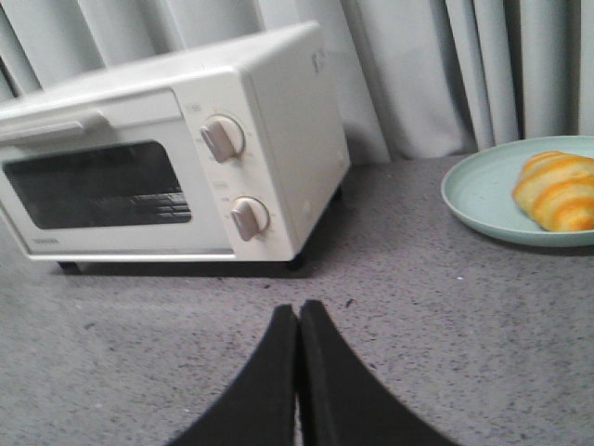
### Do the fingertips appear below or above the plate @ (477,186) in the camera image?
The fingertips appear below the plate @ (477,186) in the camera image.

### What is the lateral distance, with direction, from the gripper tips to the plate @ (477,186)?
Should be 19.8 centimetres to the right.

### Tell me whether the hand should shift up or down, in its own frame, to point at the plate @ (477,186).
Shift down.

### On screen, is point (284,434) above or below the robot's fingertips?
Point (284,434) appears below the robot's fingertips in the image.

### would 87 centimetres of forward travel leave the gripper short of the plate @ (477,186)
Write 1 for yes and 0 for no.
0

